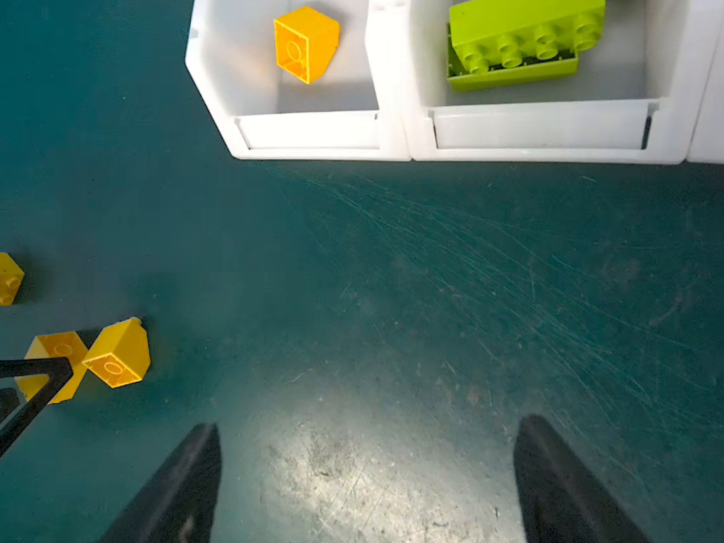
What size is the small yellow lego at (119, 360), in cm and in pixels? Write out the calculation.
True span ≈ 4.2 cm
Opposite edges: (107, 327), (128, 384)
Span in the image = √((128 - 107)² + (384 - 327)²) = 61 px
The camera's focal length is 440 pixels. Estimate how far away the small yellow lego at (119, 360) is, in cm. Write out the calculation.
Depth = focal length × true span / span in the image = 440 × 4.2 / 61 = 30.3 cm
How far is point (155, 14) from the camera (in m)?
0.383
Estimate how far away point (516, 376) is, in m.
0.226
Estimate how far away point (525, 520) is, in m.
0.090
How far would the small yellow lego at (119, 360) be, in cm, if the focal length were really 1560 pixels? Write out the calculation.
Depth = focal length × true span / span in the image = 1560 × 4.2 / 61 = 107.4 cm
